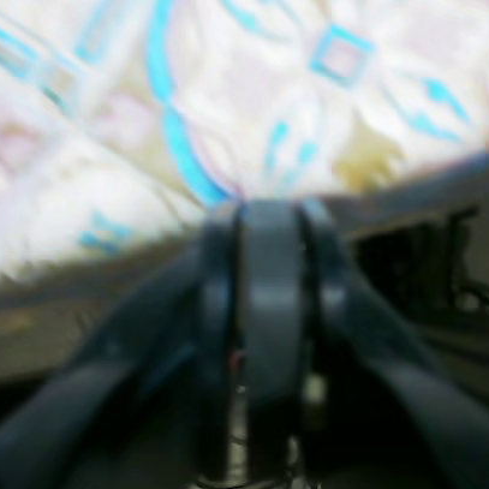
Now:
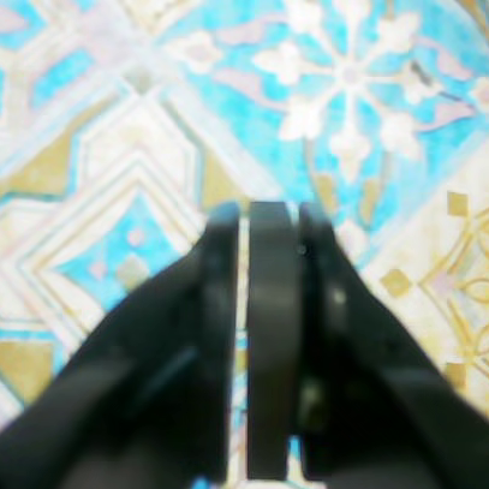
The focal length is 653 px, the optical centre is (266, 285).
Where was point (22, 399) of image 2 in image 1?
out of view
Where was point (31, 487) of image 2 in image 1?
on the gripper
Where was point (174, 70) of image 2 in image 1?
out of view
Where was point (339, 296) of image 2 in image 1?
on the gripper
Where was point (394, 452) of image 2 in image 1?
on the gripper
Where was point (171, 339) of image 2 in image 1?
on the gripper
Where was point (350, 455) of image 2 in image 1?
on the gripper
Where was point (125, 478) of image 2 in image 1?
on the gripper
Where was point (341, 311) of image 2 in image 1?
on the gripper
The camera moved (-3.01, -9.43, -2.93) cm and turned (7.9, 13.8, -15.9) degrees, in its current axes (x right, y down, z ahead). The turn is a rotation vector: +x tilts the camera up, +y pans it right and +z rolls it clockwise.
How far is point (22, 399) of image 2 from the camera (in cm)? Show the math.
In image 1: out of view, so can't triangulate
Estimated depth ≈ 16.5 cm
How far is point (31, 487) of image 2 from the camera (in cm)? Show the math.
In image 1: it moves with the camera, so can't triangulate
Estimated depth ≈ 6.3 cm
